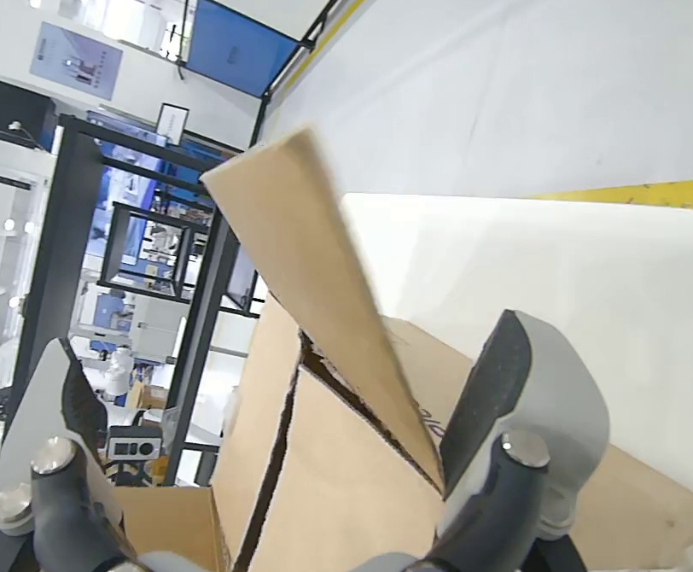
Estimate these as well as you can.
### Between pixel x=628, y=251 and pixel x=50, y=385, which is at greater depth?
pixel x=628, y=251

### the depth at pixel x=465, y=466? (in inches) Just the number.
3.2

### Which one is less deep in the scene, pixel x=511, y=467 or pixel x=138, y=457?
pixel x=511, y=467

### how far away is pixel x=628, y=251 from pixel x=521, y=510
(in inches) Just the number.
10.1

